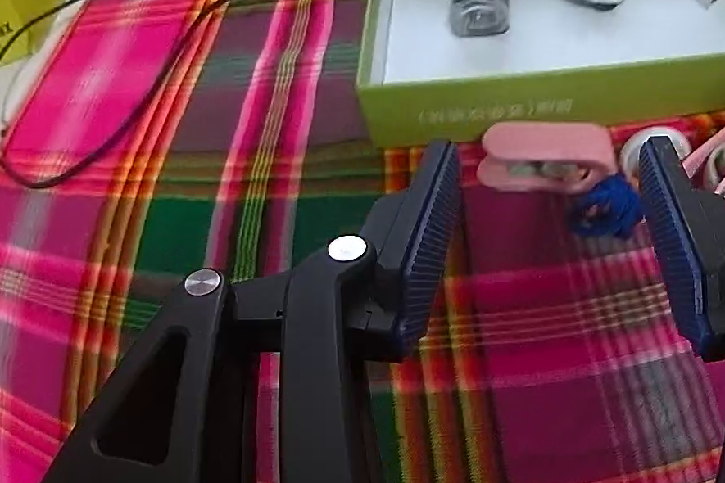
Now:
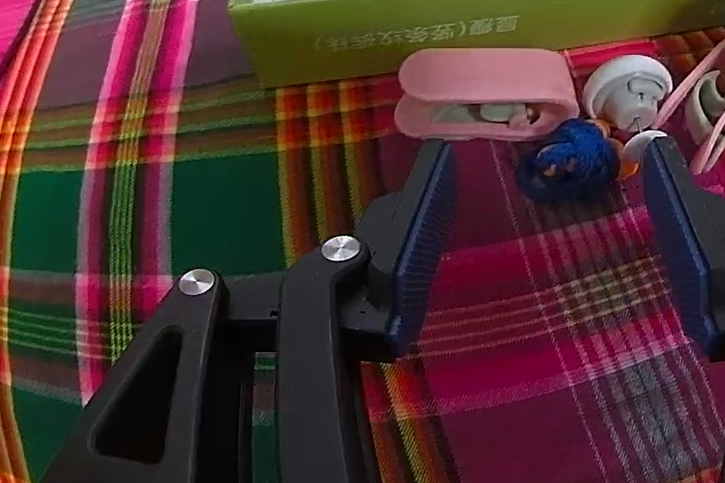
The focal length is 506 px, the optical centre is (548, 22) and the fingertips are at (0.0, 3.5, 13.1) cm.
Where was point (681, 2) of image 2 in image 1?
[705, 87]
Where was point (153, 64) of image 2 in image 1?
[280, 125]
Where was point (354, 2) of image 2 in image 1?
[449, 86]
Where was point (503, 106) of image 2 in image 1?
[559, 165]
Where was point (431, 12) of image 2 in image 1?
[507, 95]
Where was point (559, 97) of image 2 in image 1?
[602, 159]
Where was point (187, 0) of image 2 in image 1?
[307, 78]
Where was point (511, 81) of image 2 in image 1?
[566, 146]
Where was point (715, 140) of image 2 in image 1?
[723, 189]
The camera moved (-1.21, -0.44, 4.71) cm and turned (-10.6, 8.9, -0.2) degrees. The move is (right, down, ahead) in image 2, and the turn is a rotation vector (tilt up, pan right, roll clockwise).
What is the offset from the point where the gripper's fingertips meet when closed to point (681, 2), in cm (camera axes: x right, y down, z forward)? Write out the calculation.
Match in image 1: (705, 87)
Lens distortion: small
Corrected for the turn = (705, 87) rotated by (10.6, -8.9, 0.2) degrees = (621, -7)
Disparity in x = 621 - 681 = -60 px
Pixels from centre = 621 - 548 = 73 px
Depth = (focal length · move right - pixels from centre · move ahead) / disparity = (506 · (-1.21) - 73 · 4.71) / (-60) = (-612.26 - 343.83) / (-60) = -956.09 / (-60) = 15.9 cm
Right of the camera = (x - centre x) · depth / focal length = (681 - 548) · 15.9 / 506 = 4.2 cm
Down from the camera = (y - centre y) · depth / focal length = (2 - 22) · 15.9 / 506 = -0.6 cm
Offset = (right, down, depth) - fingertips = (4.2, -0.6, 15.9) - (0.0, 3.5, 13.1) = (4.2, -4.1, 2.8) cm
Would closing now pinch that exact spot? no
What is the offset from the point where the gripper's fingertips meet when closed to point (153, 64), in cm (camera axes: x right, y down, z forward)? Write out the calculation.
Match in image 1: (280, 125)
Lens distortion: too large to triangulate
Depth ≈ 13.6 cm
Right of the camera ≈ -13.7 cm
Down from the camera ≈ 1.4 cm
Offset = (right, down, depth) - fingertips = (-13.7, 1.4, 13.6) - (0.0, 3.5, 13.1) = (-13.7, -2.1, 0.5) cm
Would closing now pinch that exact spot? no
